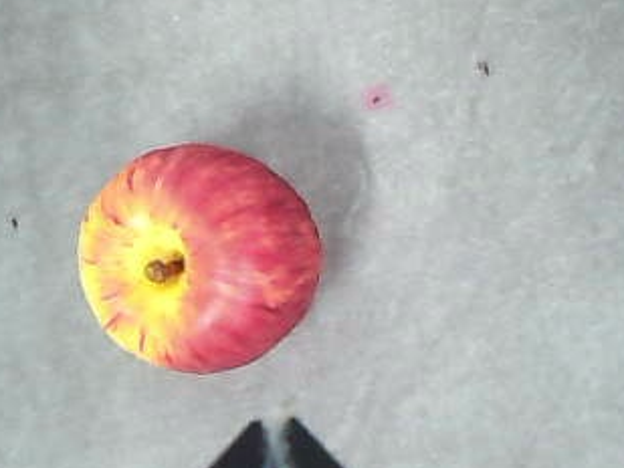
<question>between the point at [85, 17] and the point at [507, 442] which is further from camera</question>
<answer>point at [85, 17]</answer>
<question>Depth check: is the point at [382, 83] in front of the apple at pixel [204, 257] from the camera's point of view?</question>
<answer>nope</answer>
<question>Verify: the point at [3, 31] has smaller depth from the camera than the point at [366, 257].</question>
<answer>nope</answer>
